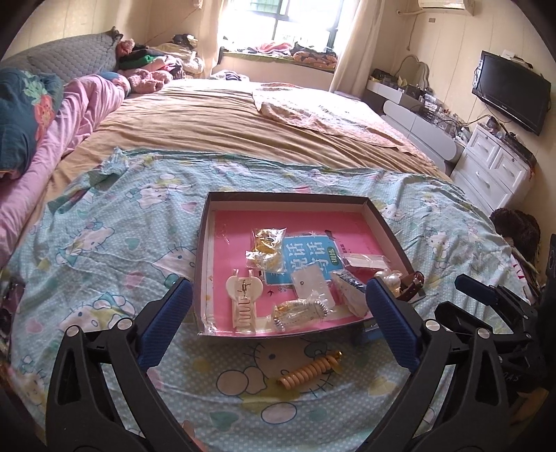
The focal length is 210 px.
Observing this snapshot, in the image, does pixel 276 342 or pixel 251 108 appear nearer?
pixel 276 342

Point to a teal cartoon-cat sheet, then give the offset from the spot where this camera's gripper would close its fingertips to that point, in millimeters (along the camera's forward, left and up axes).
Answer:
[104, 250], offset (120, 269, -10)

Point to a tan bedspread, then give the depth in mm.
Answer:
(226,125), 638 mm

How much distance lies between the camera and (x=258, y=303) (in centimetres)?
24.7

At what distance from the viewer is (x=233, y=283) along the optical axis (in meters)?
0.223

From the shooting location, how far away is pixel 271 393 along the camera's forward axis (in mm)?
169

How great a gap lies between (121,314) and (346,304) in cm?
28.7

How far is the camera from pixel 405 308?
0.079 m

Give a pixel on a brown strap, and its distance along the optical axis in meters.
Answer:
(412, 283), 0.224 meters

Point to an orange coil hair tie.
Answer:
(311, 370)

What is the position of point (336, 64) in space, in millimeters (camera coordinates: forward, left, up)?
(2167, -762, 2055)

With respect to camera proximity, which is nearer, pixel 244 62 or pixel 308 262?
pixel 308 262

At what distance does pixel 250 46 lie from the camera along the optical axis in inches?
83.47

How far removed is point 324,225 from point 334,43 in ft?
10.892

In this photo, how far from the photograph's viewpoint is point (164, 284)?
0.236 metres

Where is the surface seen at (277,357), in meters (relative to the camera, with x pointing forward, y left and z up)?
(0.204, 0.000, -0.150)

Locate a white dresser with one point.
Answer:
(493,167)

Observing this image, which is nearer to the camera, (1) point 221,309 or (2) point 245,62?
(1) point 221,309

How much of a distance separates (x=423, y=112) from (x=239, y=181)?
229.5 centimetres

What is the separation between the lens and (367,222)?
15.63 inches

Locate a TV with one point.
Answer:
[511, 94]

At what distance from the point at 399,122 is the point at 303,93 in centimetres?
117.8

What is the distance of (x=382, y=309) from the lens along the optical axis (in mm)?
91
